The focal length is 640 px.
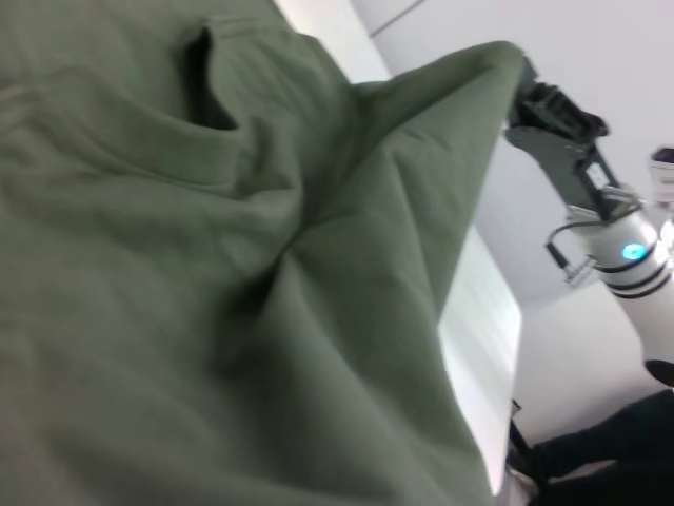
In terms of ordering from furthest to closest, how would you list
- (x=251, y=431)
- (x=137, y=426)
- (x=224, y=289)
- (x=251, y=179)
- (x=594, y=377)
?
(x=594, y=377), (x=251, y=179), (x=224, y=289), (x=251, y=431), (x=137, y=426)

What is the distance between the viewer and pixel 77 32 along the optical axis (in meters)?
0.254

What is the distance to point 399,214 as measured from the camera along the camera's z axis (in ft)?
1.002

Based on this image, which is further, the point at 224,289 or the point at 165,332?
the point at 224,289

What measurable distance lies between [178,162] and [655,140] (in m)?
0.684

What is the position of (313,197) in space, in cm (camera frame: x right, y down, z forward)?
(-0.9, -3.4, 36.2)

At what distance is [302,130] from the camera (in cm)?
39.2

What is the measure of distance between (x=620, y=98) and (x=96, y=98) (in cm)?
68.9

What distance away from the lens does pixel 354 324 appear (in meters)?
0.265

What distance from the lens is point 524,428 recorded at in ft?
8.303

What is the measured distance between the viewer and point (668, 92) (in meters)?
0.742

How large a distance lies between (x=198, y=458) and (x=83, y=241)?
0.075 m

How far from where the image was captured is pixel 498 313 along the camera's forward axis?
684 mm

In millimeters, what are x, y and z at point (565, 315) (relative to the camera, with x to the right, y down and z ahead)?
(844, 210, 2322)

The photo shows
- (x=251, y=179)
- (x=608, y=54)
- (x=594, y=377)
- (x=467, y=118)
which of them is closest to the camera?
(x=251, y=179)

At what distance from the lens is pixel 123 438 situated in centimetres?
17.5

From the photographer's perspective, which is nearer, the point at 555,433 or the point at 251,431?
the point at 251,431

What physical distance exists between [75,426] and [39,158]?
0.275 feet

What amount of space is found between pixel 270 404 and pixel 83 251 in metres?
0.079

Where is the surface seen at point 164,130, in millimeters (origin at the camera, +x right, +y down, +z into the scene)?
(-61, -47, 238)

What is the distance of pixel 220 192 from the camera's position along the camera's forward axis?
272 mm

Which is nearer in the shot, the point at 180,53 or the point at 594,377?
the point at 180,53

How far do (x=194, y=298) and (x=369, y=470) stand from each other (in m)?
0.086
